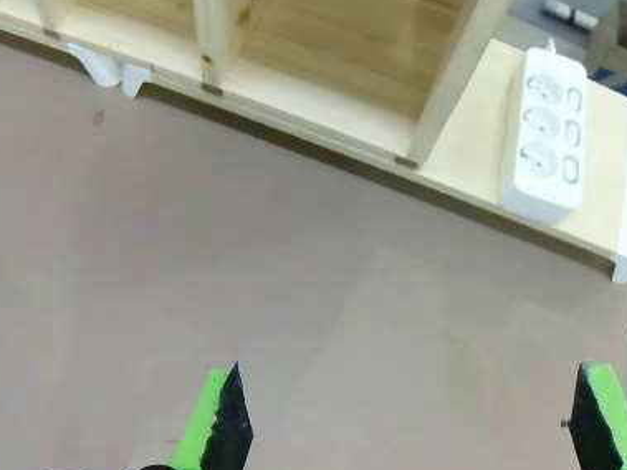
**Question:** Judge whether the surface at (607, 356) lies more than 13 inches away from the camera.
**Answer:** yes

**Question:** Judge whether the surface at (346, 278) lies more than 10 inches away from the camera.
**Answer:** yes

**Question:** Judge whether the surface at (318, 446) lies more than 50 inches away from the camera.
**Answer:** no

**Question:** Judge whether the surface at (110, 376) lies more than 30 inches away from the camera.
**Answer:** no

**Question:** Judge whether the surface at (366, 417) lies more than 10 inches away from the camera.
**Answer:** yes

